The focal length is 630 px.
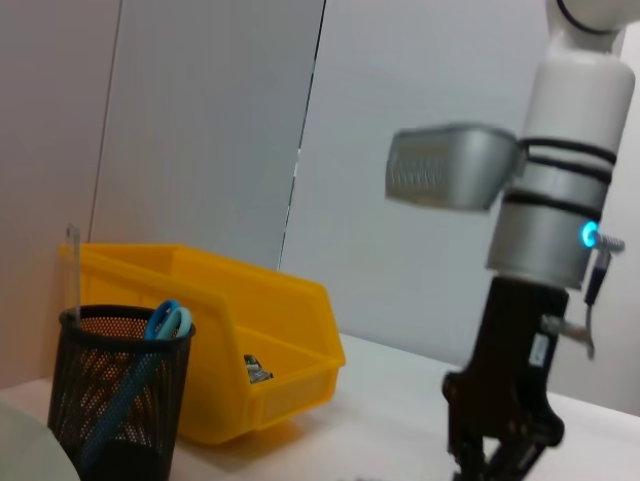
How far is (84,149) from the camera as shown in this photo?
1.764 feet

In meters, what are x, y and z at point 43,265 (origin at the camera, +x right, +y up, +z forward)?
(-0.230, -0.021, 0.522)

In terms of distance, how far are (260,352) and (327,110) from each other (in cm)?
43.7

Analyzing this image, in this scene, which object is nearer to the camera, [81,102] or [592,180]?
[592,180]

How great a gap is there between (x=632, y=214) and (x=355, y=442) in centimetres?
189.8

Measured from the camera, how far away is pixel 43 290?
528mm

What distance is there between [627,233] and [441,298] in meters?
1.531

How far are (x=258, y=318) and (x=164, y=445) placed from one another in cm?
20.5

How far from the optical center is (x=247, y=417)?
44.2 centimetres

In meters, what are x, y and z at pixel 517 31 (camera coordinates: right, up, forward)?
(0.252, 0.268, 0.818)

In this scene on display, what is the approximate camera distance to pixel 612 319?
2135mm

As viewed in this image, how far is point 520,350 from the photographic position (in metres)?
0.357

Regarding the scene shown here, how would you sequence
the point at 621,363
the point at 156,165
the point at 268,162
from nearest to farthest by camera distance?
the point at 156,165 < the point at 268,162 < the point at 621,363

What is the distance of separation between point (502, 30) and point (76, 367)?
0.687 m

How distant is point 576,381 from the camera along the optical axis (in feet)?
7.152

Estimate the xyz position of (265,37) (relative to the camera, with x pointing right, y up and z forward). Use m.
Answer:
(-0.066, 0.247, 0.767)

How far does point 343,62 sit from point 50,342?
21.71 inches

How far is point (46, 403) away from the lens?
0.502m

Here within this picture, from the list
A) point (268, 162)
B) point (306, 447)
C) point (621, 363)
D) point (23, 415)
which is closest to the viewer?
point (23, 415)

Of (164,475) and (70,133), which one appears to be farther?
(70,133)

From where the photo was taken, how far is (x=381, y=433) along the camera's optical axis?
568mm

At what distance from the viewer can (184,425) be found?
47.5 cm

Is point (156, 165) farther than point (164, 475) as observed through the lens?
Yes
